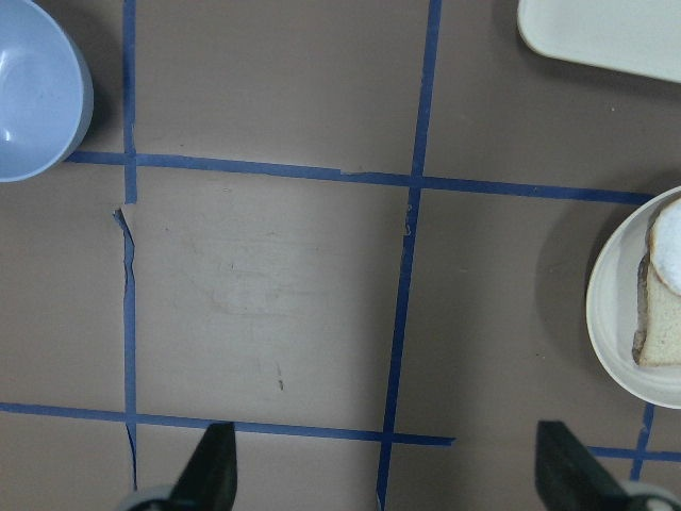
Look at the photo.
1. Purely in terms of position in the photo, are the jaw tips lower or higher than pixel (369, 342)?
lower
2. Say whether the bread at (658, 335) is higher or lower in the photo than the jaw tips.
higher
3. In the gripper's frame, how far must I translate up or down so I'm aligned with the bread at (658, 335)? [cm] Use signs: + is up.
-4.0
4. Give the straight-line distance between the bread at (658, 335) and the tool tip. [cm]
36.9
